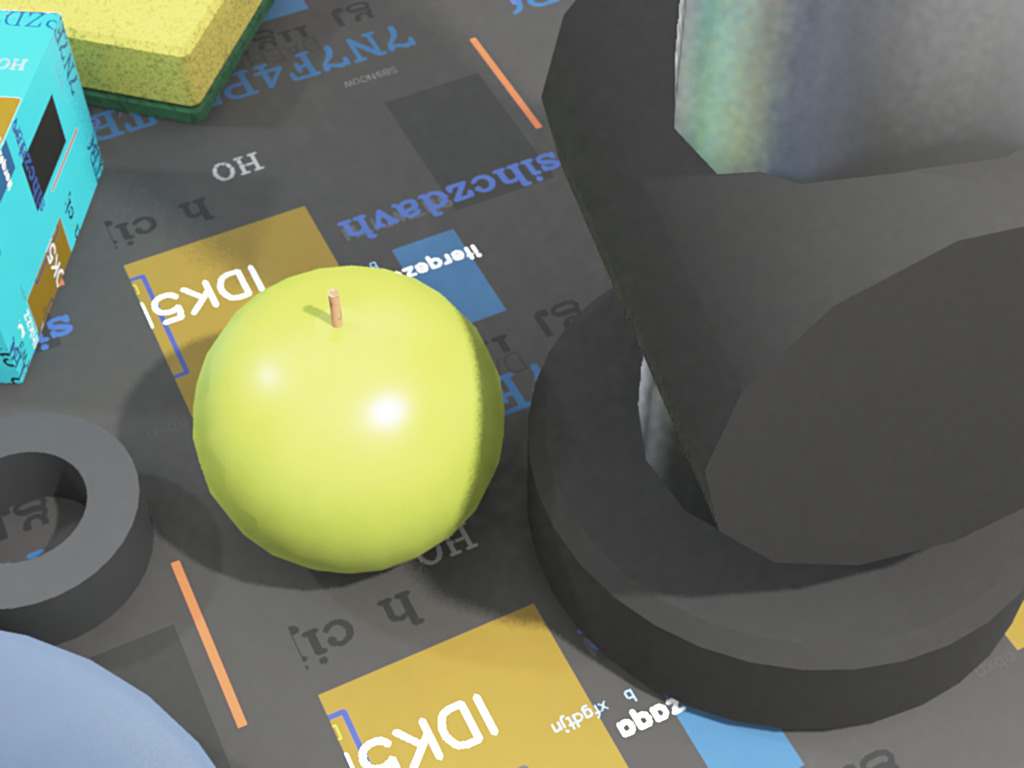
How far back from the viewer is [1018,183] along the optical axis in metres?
0.24

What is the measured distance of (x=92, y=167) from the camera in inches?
17.79

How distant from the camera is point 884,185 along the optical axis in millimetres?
246

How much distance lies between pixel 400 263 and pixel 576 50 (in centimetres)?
14.1

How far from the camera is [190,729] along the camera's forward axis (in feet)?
1.13

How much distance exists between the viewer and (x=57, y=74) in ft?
1.37

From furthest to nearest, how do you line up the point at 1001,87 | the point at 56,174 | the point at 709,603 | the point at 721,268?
the point at 56,174 > the point at 709,603 > the point at 721,268 > the point at 1001,87

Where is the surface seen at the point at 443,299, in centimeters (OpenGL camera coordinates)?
(-1.6, 2.0, -35.4)

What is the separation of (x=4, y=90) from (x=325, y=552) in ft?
0.51

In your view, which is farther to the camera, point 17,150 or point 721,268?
point 17,150

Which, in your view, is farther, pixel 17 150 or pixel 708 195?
pixel 17 150

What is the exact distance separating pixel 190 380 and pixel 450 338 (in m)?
0.10

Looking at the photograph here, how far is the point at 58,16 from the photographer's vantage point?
417mm

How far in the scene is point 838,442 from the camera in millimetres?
270

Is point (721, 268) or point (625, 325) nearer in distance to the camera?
point (721, 268)

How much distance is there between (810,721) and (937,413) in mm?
97

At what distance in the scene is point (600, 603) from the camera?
33.9 cm

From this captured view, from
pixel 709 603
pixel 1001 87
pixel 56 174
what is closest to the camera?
pixel 1001 87

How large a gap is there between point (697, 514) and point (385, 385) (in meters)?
0.07

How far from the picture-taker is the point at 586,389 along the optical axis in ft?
1.19

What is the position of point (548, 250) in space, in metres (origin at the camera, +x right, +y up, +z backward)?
(0.011, 0.038, -0.440)

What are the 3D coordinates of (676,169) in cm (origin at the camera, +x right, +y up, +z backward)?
(3.0, 3.9, -27.5)

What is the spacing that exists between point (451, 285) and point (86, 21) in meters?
0.14
